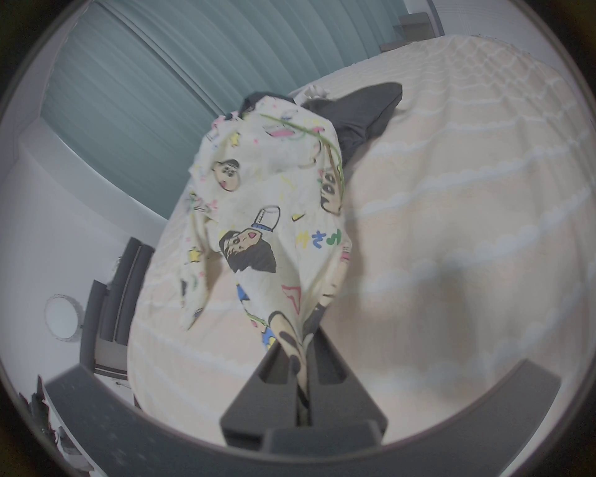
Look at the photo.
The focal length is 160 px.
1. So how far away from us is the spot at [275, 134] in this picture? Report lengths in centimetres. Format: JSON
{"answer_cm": 15.4}
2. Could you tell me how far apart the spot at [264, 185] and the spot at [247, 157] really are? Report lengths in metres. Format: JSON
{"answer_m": 0.056}
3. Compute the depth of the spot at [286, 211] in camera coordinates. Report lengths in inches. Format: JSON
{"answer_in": 4.4}
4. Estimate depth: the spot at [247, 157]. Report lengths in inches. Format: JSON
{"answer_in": 6.4}
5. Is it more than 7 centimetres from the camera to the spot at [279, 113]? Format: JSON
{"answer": true}
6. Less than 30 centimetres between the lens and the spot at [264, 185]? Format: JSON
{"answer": true}
